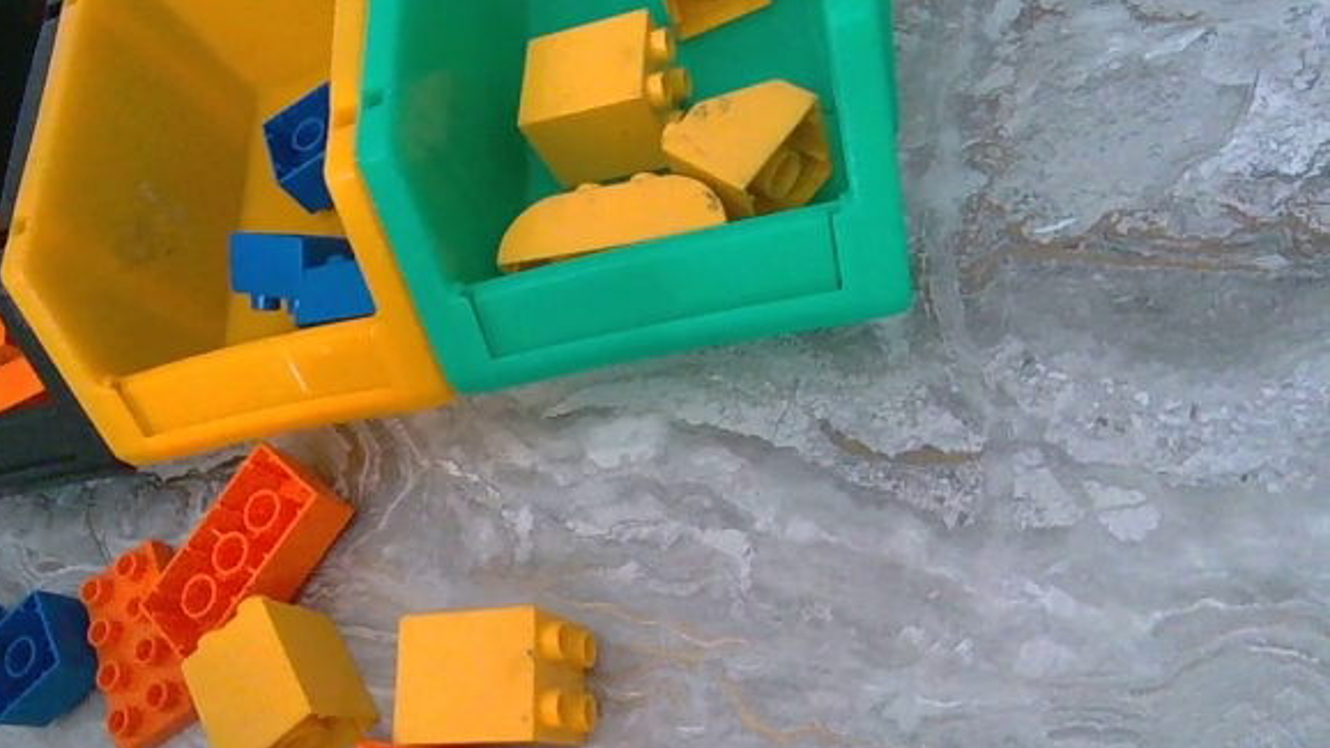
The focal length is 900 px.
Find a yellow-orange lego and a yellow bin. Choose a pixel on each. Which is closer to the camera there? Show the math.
Yellow-orange lego: pixel (279, 691), depth: about 23.6 cm
Yellow bin: pixel (196, 24), depth: about 32.8 cm
Comparison: 23.6 < 32.8
Answer: yellow-orange lego
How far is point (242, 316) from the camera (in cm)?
32.3
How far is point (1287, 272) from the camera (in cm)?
20.5
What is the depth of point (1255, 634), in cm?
18.6
